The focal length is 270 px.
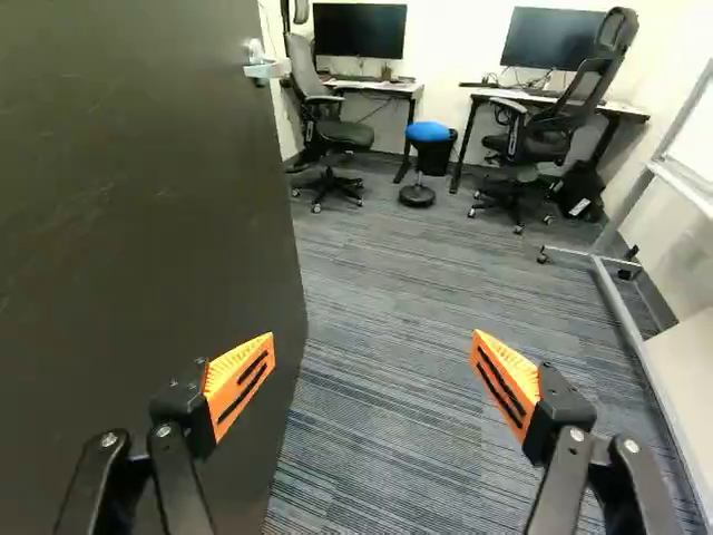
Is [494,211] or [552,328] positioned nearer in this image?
[552,328]

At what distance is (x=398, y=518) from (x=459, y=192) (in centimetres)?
242.2

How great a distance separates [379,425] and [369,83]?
2571 millimetres

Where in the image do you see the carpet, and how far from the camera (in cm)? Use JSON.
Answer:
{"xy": [384, 424], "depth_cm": 95.7}

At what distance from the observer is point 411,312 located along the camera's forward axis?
1.36 meters

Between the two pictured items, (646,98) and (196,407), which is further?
(646,98)

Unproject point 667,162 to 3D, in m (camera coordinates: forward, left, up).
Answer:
(1.162, -1.377, 0.533)

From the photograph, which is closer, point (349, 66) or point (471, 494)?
point (471, 494)

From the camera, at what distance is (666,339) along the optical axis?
3.605 feet

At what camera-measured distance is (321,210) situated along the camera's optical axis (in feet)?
6.99

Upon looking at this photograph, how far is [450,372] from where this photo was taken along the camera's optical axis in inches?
43.93

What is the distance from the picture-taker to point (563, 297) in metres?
1.47

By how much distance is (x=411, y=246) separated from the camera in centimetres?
179.2

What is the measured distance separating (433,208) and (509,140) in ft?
2.26

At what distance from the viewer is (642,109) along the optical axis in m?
1.88

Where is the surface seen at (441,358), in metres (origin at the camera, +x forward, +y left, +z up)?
(1.166, -0.332, -0.350)

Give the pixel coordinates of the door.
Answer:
[145,224]

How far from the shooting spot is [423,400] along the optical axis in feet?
3.36

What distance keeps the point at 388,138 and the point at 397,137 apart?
0.331 feet
